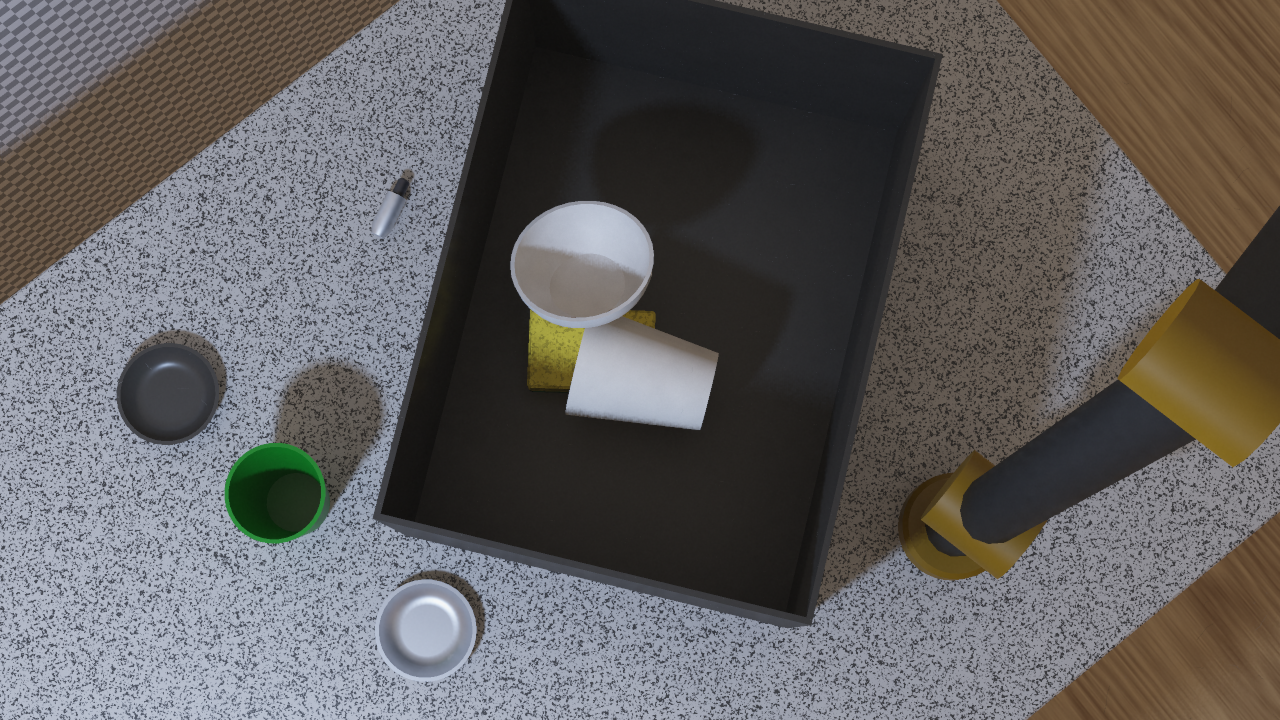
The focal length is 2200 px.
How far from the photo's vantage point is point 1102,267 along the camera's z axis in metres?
1.712

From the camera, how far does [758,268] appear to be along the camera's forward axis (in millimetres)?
1707

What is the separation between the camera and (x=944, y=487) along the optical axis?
152.5 centimetres

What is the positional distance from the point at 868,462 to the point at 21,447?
65.1 centimetres

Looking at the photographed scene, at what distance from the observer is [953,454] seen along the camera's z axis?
1.692m

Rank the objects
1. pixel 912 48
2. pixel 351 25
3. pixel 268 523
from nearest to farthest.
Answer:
pixel 912 48, pixel 268 523, pixel 351 25

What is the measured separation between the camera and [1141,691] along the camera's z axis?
2567mm

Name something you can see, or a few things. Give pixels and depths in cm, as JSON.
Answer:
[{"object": "cup", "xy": [276, 493], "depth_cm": 168.2}]

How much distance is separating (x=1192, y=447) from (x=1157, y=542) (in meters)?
0.079

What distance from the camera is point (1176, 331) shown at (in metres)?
1.004

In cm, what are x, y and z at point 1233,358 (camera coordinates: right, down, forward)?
(27.1, -0.1, 100.3)

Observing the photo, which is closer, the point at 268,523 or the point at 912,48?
the point at 912,48

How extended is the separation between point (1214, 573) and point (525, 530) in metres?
1.190

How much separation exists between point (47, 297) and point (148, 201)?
0.107 metres

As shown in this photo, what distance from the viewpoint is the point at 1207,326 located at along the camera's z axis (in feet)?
3.296

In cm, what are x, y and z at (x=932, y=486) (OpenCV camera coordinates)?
(22.0, 9.5, 165.4)

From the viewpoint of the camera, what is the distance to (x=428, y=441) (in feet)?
5.394

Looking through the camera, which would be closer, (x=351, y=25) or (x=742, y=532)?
(x=742, y=532)
